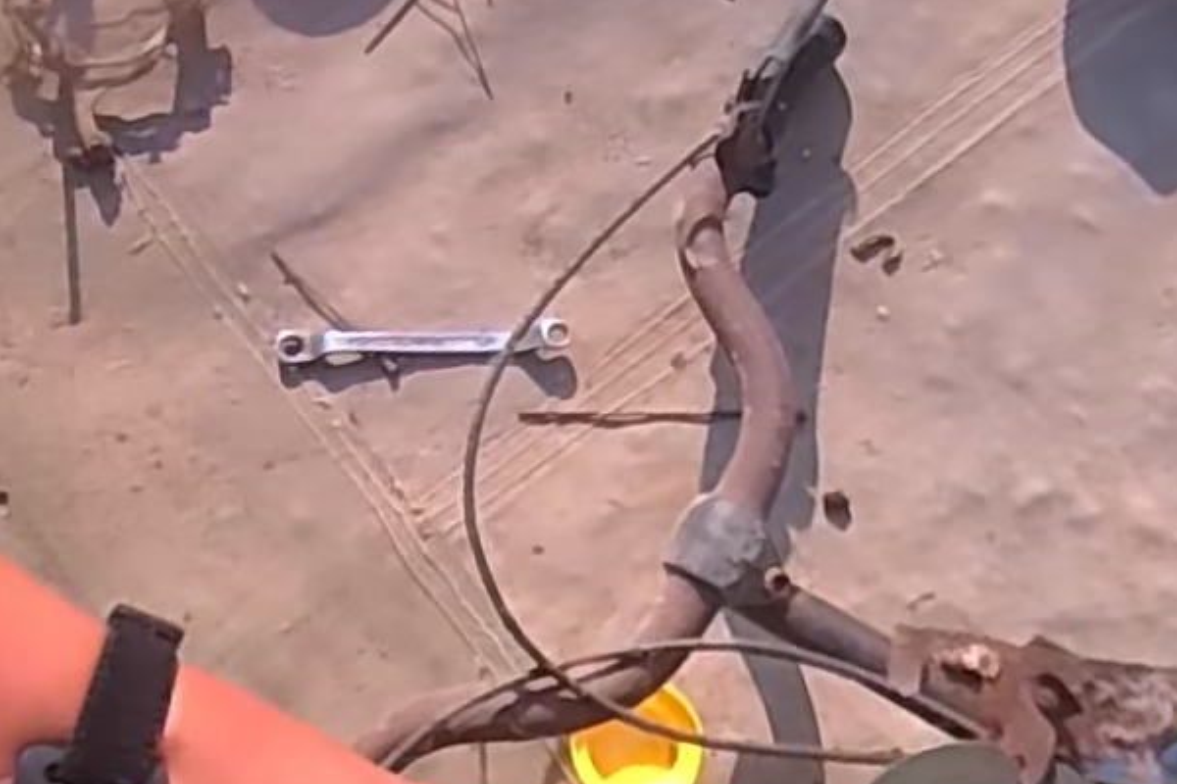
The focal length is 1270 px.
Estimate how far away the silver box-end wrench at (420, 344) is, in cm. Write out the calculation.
Edges: (273, 348), (569, 338)
Real size parallel to the image plane ≈ 14.4 cm
Size in the image = √((569 − 273)² + (348 − 338)²) = 296 px
Depth = focal length × real size ÷ size in the image = 1270 × 14.4 ÷ 296 = 61.8 cm
